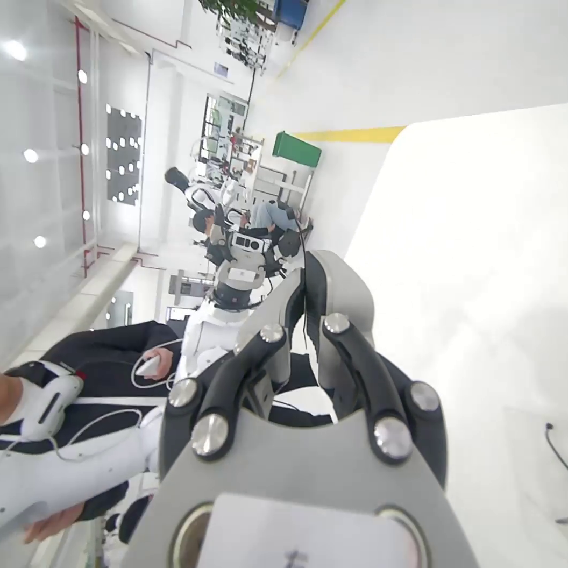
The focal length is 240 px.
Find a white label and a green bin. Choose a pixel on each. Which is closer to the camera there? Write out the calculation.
White label: pixel (310, 529), depth ≈ 4.4 cm
Green bin: pixel (295, 149), depth ≈ 239.0 cm
Depths: 4.4 < 239.0
Closer to the camera: white label
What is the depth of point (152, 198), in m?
5.83
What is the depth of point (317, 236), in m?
2.28
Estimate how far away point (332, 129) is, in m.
2.37
